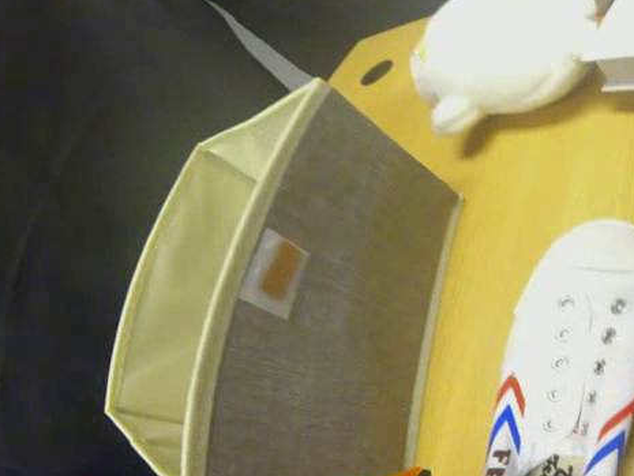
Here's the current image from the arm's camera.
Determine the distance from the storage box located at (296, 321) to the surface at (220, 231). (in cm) ~20.9cm
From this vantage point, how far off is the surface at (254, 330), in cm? Close to 22.6cm.
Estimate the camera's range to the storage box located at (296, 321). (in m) The camera is 0.244m from the storage box located at (296, 321).
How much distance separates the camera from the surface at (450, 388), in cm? Looks like 29.0cm.
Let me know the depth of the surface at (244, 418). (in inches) The camera is 8.4in from the surface at (244, 418).
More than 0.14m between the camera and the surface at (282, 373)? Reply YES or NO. YES
